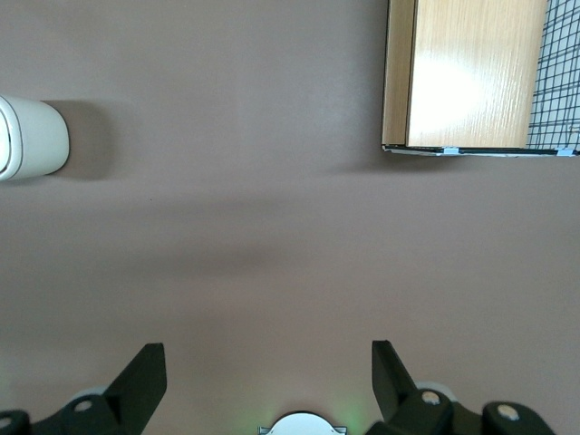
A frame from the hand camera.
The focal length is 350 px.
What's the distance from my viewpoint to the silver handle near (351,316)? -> I can't spot any silver handle.
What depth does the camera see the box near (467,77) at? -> 44.4cm
